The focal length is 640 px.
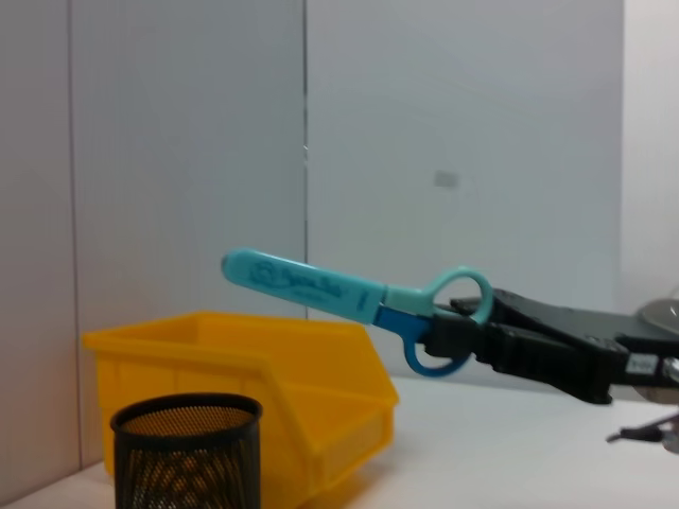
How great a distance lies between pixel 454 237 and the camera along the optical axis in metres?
0.829

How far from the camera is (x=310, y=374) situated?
0.572 m

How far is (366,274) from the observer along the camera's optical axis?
87.7cm

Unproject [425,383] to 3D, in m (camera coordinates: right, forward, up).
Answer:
(0.120, 0.830, -0.162)

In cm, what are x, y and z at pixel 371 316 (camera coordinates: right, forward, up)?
(1.8, 28.8, -2.7)

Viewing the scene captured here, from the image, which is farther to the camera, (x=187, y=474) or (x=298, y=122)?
(x=298, y=122)

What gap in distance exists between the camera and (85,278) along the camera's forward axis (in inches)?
21.96

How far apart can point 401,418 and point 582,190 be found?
34.5cm

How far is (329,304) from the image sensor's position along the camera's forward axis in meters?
0.283

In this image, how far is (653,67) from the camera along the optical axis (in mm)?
1192

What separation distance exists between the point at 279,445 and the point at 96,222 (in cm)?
26.7

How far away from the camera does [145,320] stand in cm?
62.5

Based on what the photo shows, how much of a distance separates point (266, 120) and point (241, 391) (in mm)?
448

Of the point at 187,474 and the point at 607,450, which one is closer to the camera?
the point at 187,474

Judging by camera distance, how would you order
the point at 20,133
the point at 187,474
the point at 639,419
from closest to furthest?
the point at 187,474, the point at 20,133, the point at 639,419

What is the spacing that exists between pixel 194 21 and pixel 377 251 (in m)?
0.367

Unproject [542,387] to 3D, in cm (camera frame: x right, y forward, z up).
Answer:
(25.9, 79.9, -16.0)

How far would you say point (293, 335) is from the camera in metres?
0.578

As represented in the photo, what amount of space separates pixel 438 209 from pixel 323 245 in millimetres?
170

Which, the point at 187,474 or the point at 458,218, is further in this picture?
the point at 458,218

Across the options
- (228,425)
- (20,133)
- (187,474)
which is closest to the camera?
(187,474)

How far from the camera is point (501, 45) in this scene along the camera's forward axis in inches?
31.23

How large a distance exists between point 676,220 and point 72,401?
108.2 centimetres
